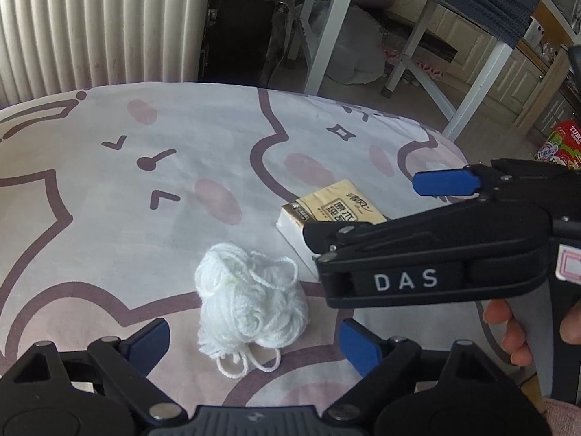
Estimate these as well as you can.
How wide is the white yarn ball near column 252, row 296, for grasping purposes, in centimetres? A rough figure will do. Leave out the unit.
6
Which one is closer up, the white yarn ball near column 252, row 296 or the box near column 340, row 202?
white yarn ball
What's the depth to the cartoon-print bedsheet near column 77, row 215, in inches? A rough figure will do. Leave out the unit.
8
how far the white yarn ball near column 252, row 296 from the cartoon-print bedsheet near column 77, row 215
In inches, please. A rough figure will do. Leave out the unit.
6
